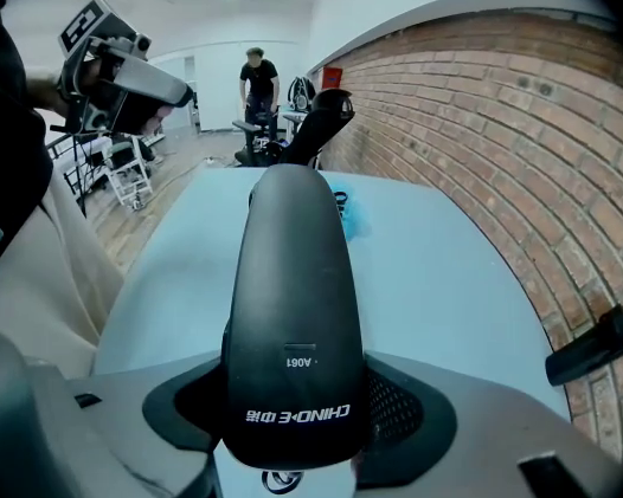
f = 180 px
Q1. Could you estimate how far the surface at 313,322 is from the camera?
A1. 79 mm.

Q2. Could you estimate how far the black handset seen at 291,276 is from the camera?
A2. 90 mm.

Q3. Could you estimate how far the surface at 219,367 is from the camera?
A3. 68 mm.

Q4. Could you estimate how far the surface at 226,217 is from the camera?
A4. 296 mm.

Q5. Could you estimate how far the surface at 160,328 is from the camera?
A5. 150 mm.

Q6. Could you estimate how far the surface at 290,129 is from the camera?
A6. 1544 mm.

